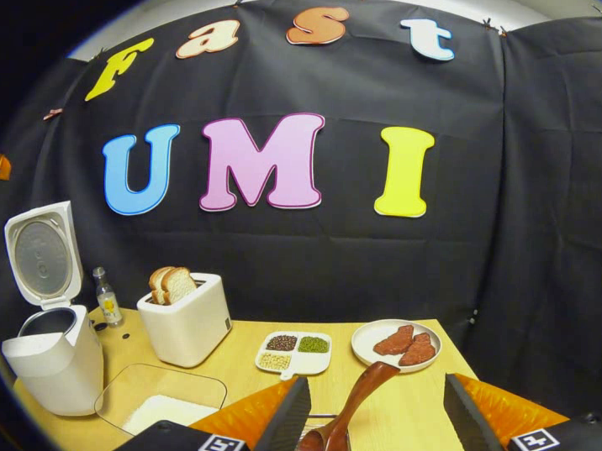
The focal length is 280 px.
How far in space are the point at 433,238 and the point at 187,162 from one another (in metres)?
0.787

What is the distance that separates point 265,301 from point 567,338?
0.908 m

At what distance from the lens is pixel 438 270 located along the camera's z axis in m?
0.744

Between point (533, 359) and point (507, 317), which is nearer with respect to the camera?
point (533, 359)

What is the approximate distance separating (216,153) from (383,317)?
2.487 ft

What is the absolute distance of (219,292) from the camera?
2.001ft

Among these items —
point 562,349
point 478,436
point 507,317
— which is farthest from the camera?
point 507,317

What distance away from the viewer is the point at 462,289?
2.444 ft

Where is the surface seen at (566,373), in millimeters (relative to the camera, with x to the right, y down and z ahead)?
(703, 449, 345)

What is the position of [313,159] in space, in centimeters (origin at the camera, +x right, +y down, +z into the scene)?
(2.6, -20.6, 72.8)

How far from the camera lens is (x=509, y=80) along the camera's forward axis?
65.9 cm

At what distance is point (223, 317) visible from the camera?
60.9cm

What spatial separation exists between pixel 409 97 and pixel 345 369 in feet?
2.817

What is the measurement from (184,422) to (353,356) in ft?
1.253

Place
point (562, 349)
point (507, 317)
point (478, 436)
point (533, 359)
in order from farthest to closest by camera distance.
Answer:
1. point (507, 317)
2. point (533, 359)
3. point (562, 349)
4. point (478, 436)

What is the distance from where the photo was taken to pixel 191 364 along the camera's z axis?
0.468 m

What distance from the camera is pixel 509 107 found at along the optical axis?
0.678 metres

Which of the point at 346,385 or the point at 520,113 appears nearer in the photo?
the point at 346,385

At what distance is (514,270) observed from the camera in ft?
2.092

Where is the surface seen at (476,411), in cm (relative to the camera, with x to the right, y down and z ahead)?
(6.5, 8.5, 6.5)

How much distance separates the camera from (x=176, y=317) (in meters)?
0.456

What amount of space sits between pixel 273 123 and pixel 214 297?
53.7 cm
